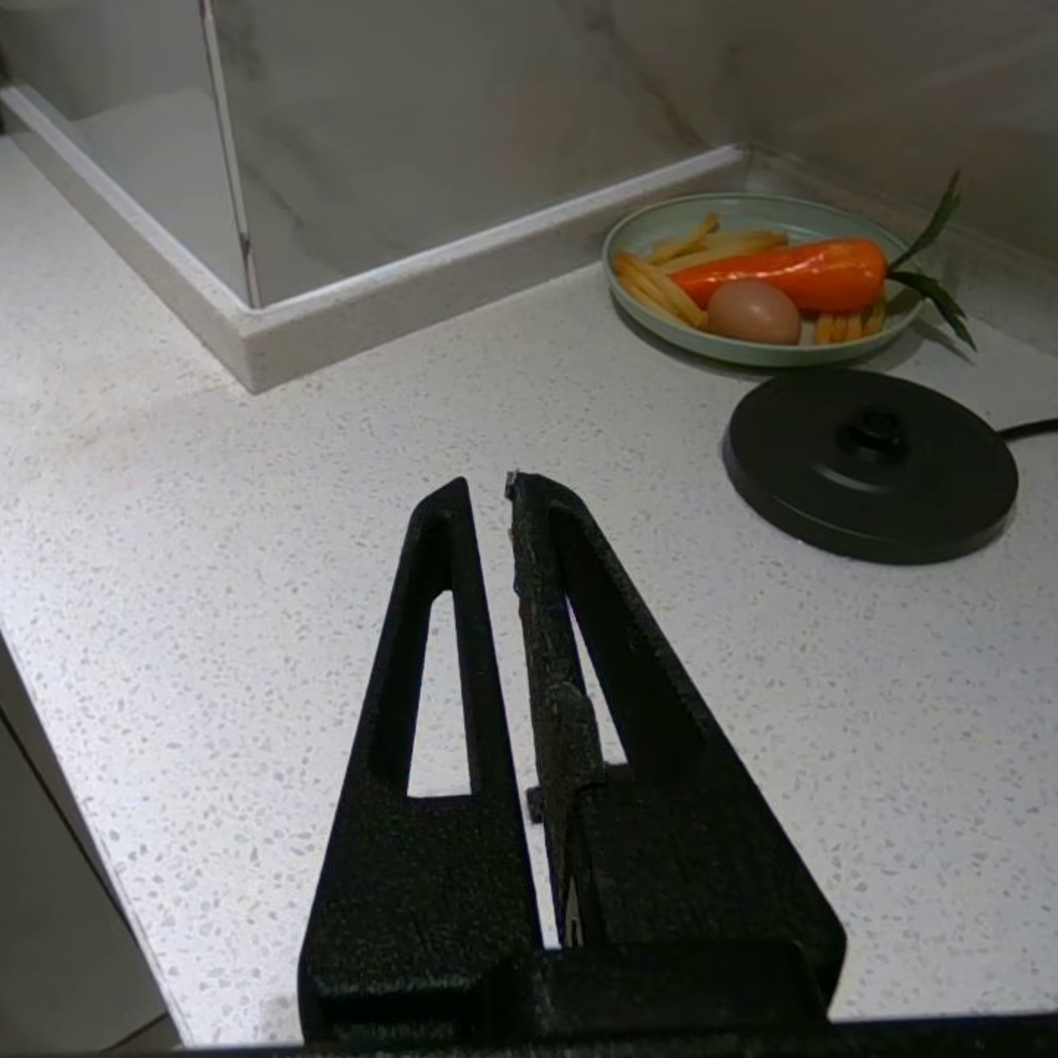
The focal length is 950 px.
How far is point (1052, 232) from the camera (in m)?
0.54
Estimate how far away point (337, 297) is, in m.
0.55
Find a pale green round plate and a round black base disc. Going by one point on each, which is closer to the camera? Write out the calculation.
Pale green round plate: at (639, 225), depth ≈ 63.6 cm
Round black base disc: at (869, 465), depth ≈ 46.8 cm
Comparison: 46.8 < 63.6
Answer: round black base disc
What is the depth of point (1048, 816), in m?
0.34
